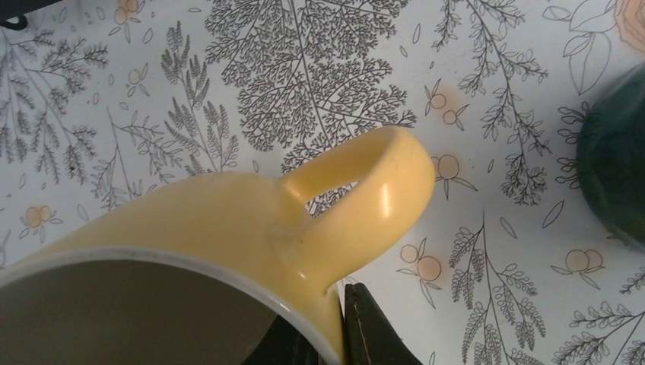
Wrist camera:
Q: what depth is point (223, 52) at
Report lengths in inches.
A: 6.8
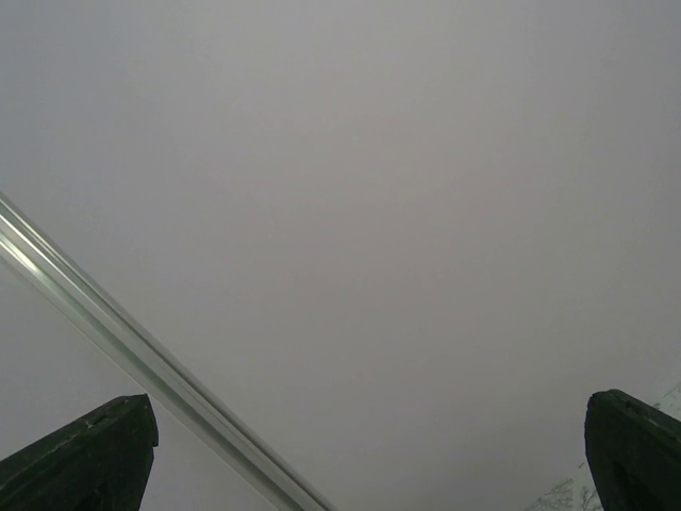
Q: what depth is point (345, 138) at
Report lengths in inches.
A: 18.1
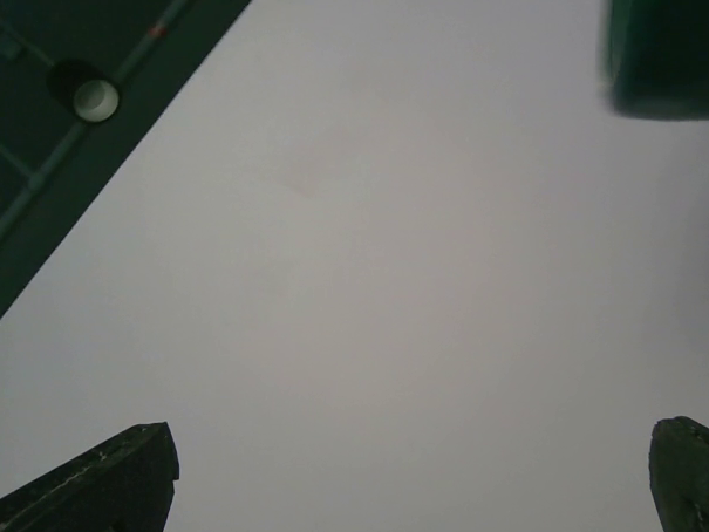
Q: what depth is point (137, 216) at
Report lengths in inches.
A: 26.7
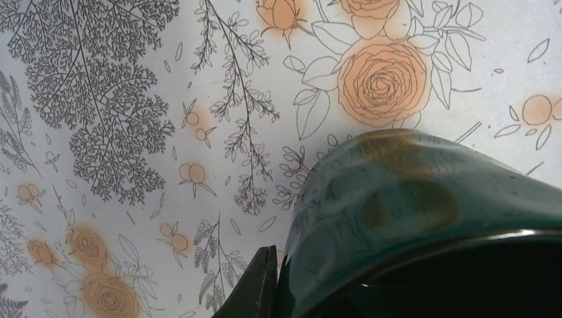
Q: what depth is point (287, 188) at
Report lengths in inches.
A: 5.9
